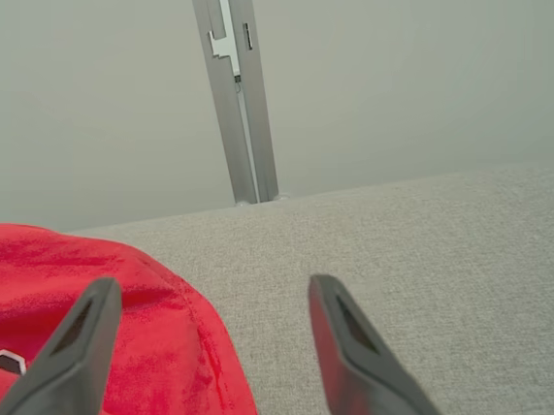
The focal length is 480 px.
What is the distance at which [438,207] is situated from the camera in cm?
41.3

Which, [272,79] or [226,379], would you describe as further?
[272,79]

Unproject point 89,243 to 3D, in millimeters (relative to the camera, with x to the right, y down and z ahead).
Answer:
(-114, 22, 280)

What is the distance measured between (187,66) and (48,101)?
0.729ft

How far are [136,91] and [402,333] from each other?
569 mm

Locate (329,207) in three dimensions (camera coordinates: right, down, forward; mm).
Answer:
(46, 1, 449)

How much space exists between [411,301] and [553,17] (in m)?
0.563

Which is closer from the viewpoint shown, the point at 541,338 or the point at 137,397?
the point at 137,397

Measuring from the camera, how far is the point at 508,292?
302mm

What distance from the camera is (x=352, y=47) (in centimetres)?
70.3

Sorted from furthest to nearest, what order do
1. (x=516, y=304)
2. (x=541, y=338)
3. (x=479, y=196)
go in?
1. (x=479, y=196)
2. (x=516, y=304)
3. (x=541, y=338)

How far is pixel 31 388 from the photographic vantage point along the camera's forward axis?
0.071 m

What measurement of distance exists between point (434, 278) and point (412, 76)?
46.7 cm

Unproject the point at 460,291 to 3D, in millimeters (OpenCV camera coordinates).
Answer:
(110, 52, 308)

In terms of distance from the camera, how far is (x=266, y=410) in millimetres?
238

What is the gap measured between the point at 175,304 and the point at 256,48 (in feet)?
1.658

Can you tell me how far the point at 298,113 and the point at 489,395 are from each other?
21.87 inches

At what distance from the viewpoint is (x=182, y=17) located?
0.675m

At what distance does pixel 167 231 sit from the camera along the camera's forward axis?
1.466ft

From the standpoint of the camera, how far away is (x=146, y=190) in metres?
0.776

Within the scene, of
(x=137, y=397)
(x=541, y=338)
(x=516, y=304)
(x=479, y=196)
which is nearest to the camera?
(x=137, y=397)

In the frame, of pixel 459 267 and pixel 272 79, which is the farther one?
pixel 272 79

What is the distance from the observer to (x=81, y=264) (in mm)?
272
